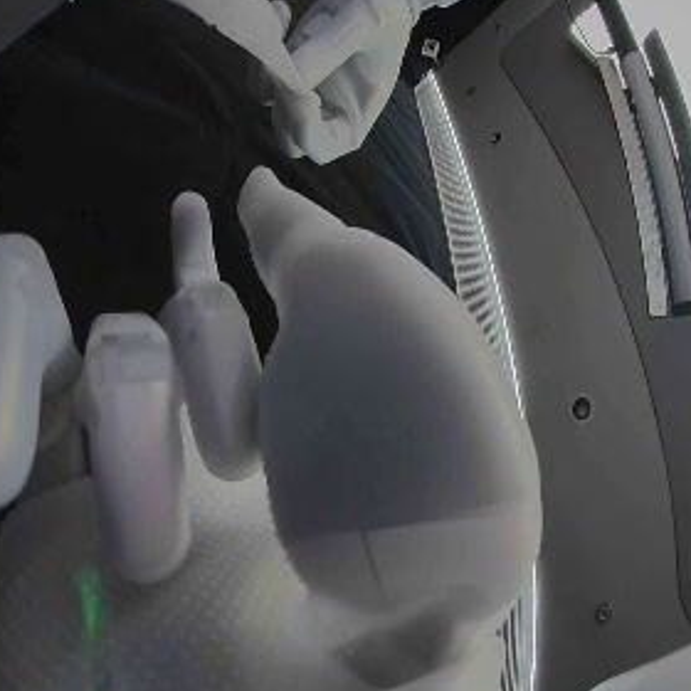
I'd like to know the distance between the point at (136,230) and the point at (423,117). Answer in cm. Looks like 246.5 cm.
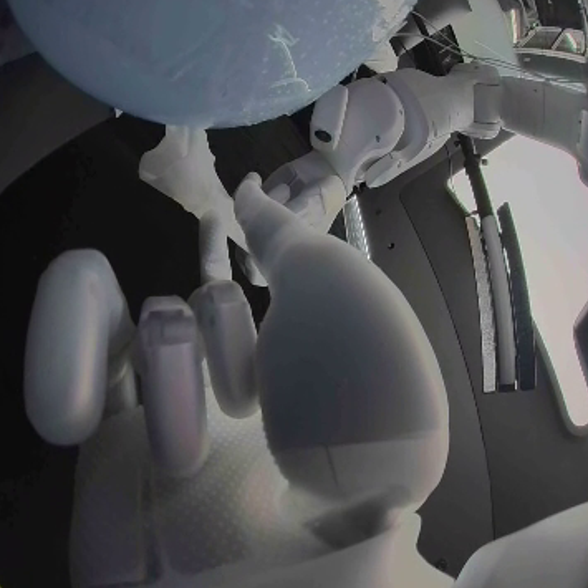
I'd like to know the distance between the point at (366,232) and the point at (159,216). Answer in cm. Looks like 215.8 cm.
